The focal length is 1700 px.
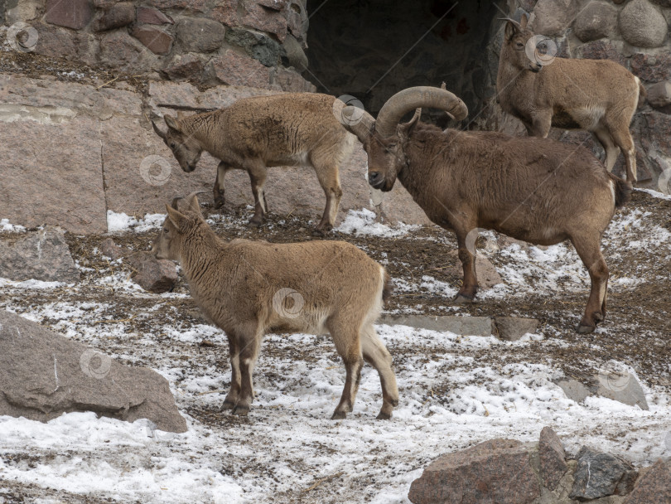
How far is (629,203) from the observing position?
68.4ft

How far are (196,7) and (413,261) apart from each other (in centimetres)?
576

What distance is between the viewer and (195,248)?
39.5ft

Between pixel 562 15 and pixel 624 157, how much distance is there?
238 cm

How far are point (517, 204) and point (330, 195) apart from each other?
3.36 m

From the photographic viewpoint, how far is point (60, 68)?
20.8 meters

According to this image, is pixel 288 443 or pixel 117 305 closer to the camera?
pixel 288 443

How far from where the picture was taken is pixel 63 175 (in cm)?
1866

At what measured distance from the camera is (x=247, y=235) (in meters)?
17.9

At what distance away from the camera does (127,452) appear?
8766mm

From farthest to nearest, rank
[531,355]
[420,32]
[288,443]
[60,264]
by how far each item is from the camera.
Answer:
[420,32] → [60,264] → [531,355] → [288,443]

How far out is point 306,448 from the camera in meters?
9.71

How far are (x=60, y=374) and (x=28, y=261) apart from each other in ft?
21.4

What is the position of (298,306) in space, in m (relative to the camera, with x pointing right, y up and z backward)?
(-0.24, -0.36, -11.17)

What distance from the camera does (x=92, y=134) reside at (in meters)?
19.6

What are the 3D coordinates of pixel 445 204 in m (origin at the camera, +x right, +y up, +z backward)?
(1.04, 0.45, -16.08)

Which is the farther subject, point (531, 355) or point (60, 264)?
point (60, 264)

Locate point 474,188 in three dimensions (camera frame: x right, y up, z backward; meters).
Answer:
(1.29, 0.59, -15.88)

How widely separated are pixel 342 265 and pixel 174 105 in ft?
32.8

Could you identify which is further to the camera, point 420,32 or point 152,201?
point 420,32

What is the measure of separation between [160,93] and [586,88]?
527cm

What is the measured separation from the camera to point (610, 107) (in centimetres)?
2002

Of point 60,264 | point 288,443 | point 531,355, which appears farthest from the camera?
point 60,264
